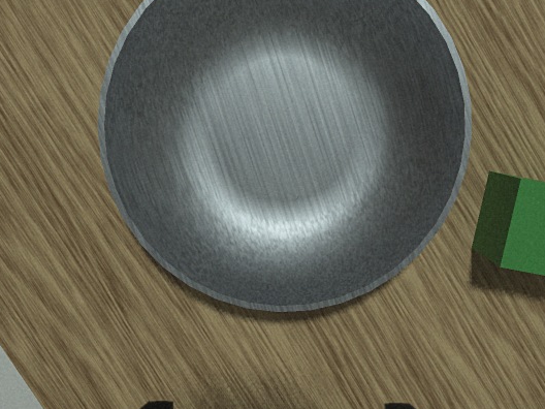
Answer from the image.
The bowl at x=284, y=124 has a depth from the camera of 29.5 centimetres.
The camera is separated from point x=11, y=10 by 29.3 centimetres.
Looking at the cube at x=540, y=226 and point x=111, y=243, the camera sits closer to the cube at x=540, y=226.
The range from the camera to point x=490, y=212 is 28.8 centimetres.
The range from the camera to point x=141, y=250 is 30.9 centimetres.
